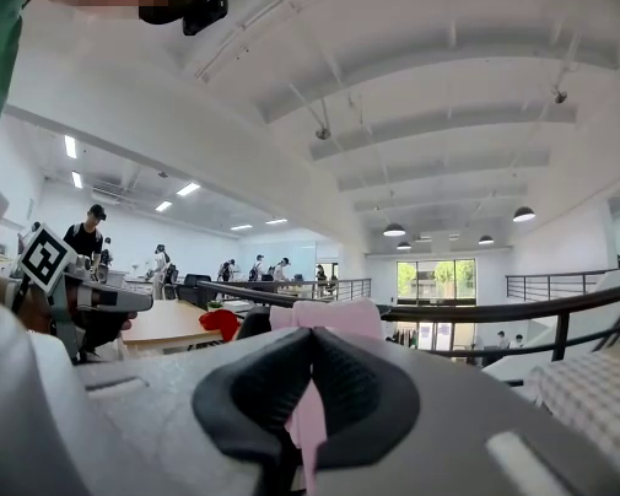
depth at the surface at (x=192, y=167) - 197.0 centimeters.
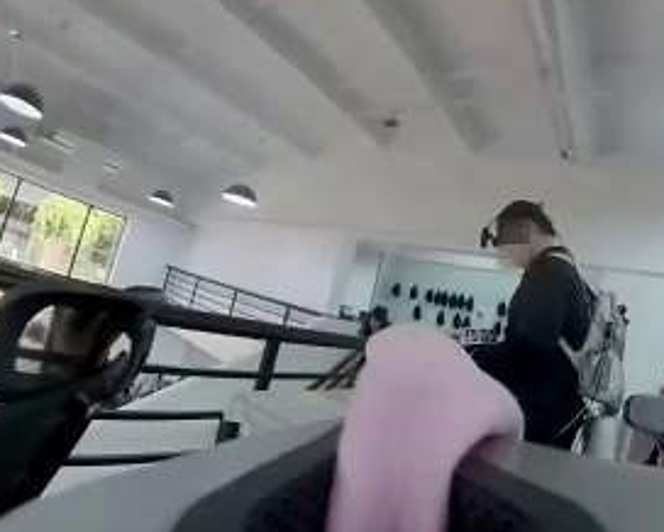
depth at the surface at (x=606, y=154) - 375.2 centimeters.
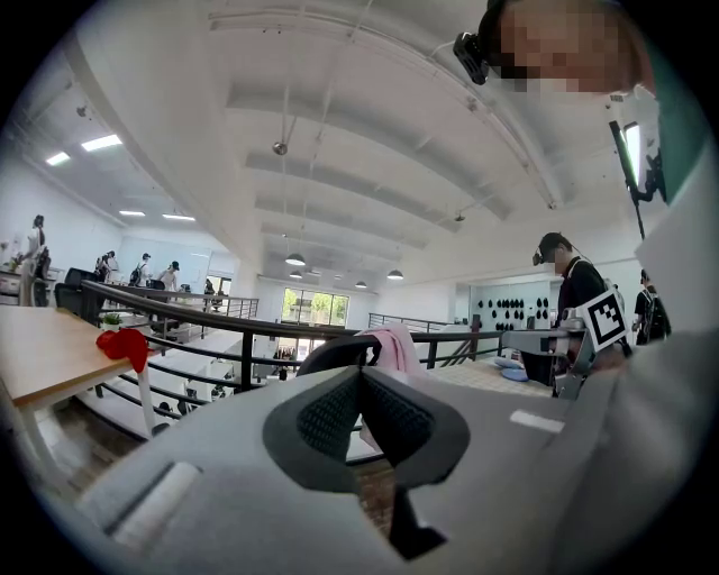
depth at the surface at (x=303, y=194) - 408.2 centimeters.
